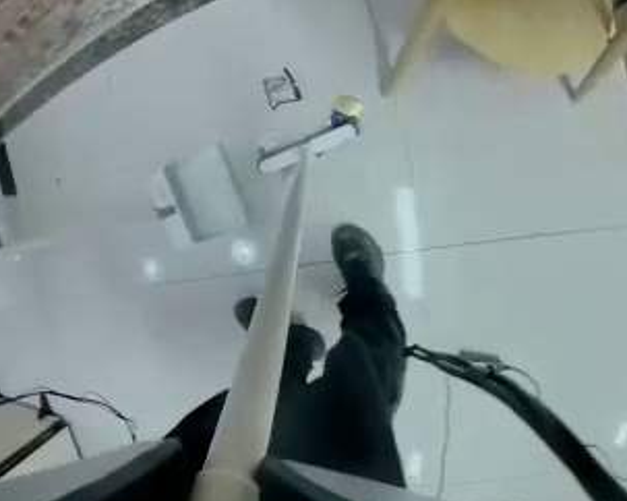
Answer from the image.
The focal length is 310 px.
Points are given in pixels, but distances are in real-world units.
the spot at (361, 195) to the spot at (5, 81) straight line	1.165 m
the spot at (427, 156) z-depth	0.763 m
the spot at (367, 278) distance from viewpoint	0.742 m
range to the spot at (176, 239)	0.821 m
the spot at (352, 170) range from camera	0.793 m
the spot at (352, 170) → the spot at (458, 71) length	0.355 m
